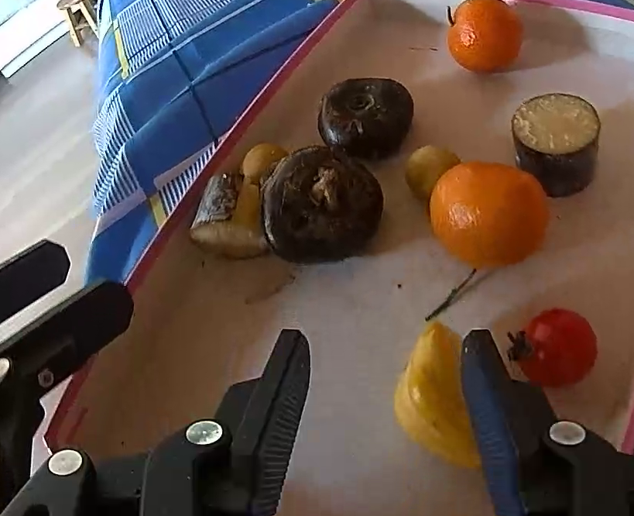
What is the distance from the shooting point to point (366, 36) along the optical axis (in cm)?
25.6

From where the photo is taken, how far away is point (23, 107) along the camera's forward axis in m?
1.692

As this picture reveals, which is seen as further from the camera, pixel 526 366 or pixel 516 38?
pixel 516 38

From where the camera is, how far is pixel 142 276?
19.2 centimetres

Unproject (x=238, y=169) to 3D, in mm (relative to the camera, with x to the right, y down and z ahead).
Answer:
(-38, -41, 218)

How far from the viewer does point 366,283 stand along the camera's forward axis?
18.3cm

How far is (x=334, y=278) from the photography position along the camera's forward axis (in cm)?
18.9

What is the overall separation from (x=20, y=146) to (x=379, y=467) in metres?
1.854

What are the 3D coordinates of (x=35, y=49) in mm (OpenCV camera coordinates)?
(-1436, -968, 1889)

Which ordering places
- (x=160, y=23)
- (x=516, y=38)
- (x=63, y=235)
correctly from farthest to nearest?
(x=63, y=235)
(x=160, y=23)
(x=516, y=38)

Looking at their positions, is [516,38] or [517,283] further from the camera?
[516,38]

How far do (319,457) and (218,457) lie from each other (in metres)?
0.089

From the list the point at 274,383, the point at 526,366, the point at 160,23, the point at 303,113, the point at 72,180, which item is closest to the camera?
the point at 274,383

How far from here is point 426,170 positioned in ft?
0.588

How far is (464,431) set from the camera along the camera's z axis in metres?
0.122

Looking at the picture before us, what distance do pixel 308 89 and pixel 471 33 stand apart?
0.089m

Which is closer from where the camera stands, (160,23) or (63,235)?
(160,23)

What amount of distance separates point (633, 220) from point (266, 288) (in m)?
0.151

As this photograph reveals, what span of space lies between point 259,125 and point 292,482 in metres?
0.158

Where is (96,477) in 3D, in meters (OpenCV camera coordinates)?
(-0.041, 0.040, 0.074)

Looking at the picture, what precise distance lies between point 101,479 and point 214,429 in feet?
0.079

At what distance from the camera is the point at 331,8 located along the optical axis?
26.6 cm

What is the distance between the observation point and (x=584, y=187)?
16.7 centimetres
